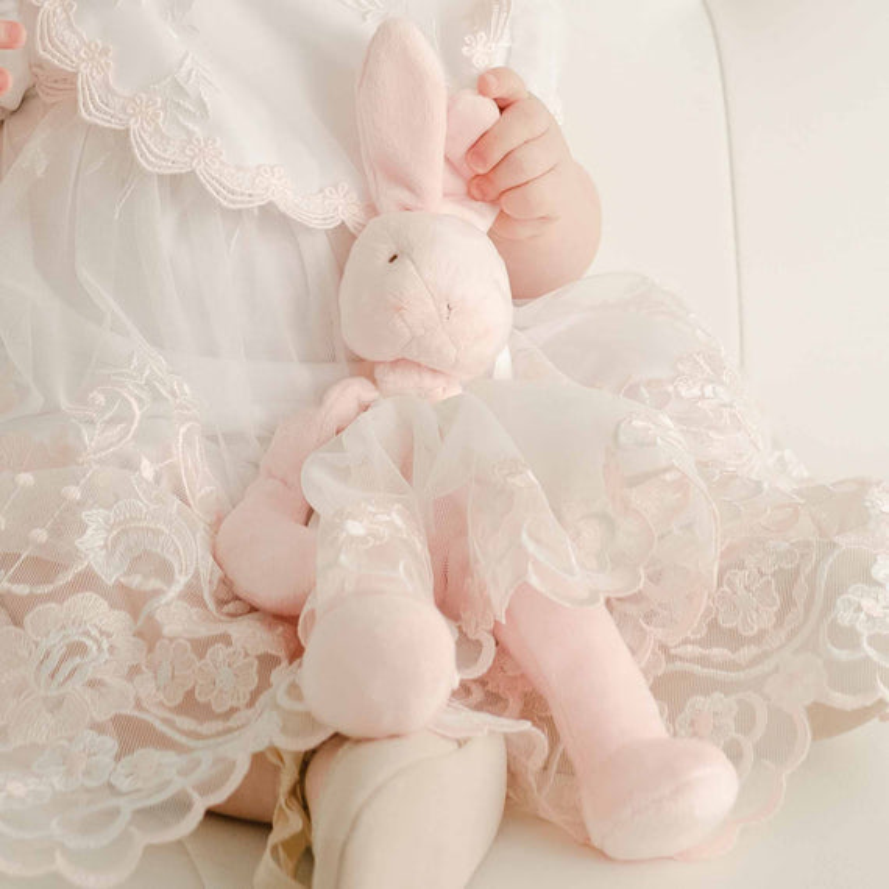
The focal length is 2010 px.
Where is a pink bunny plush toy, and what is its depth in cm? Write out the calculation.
Location: (440, 350)
Edge pixels: (378, 31), (602, 849)
Apparent size = sqrt((602 - 378)^2 + (849 - 31)^2) = 848 px
True size ≈ 25.0 cm
Depth = focal length * true size / apparent size = 2010 * 25.0 / 848 = 59.3 cm
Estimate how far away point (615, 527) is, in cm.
56.6
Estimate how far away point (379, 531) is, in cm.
55.4
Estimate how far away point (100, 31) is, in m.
0.665
